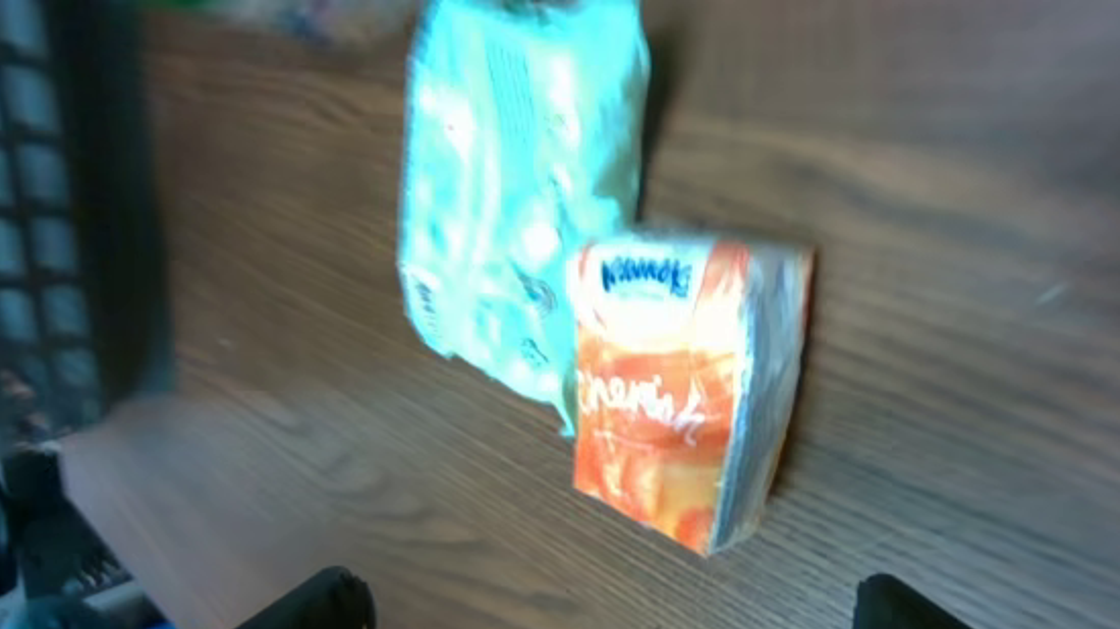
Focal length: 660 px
How much is the width of the orange packet located at [687, 298]?
Answer:
2 inches
Checking: how far is the orange packet located at [687, 298] from my camera right now?
Answer:
6 inches
